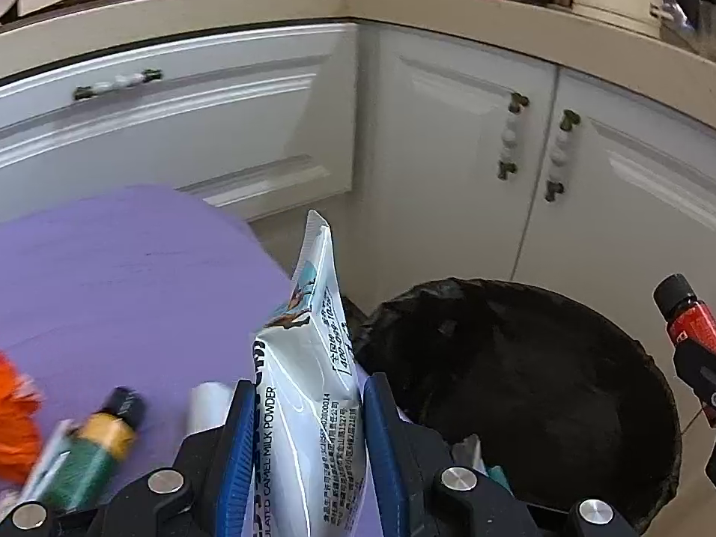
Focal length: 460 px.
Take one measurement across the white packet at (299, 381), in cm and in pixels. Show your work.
Real span ~ 2.6 cm
Endpoints: (256, 381), (356, 381)
Span in the image = 356 - 256 = 100 px
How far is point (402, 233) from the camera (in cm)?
81.0
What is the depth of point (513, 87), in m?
0.502
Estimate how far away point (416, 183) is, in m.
0.733
